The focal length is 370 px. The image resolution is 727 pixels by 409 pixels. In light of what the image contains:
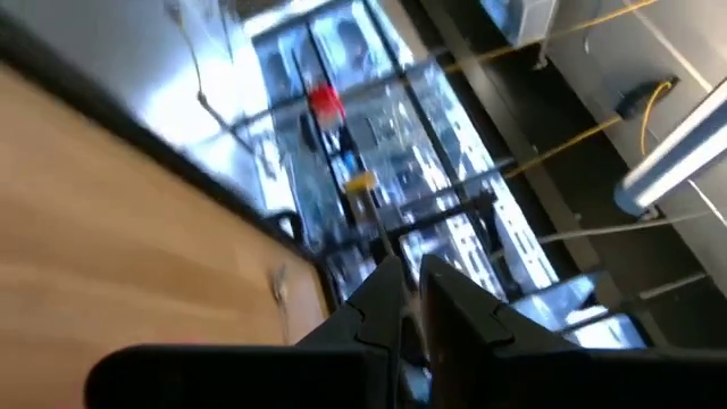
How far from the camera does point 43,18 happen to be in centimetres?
152.2

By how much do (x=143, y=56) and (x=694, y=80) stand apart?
3575mm

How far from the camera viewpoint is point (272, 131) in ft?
14.054

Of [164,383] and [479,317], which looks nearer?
[164,383]

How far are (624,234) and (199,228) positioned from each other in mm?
3646

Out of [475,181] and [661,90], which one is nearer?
[661,90]

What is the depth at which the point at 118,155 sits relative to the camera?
1.095ft

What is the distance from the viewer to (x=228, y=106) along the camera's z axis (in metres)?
3.236

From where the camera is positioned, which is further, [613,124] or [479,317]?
[613,124]

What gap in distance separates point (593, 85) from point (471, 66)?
4.110 ft

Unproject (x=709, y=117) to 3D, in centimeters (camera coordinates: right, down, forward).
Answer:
(143.9, -38.1, 153.1)

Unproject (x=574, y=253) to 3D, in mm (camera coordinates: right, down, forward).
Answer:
(1825, 402, 3218)

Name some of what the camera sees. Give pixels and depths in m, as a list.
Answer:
- table [136,239]: 0.314 m

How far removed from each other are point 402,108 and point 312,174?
1.245 m

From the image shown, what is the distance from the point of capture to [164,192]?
0.379 m

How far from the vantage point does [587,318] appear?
3.025m

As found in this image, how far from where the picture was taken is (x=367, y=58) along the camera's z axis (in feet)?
14.569

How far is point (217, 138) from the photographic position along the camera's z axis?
2.808m
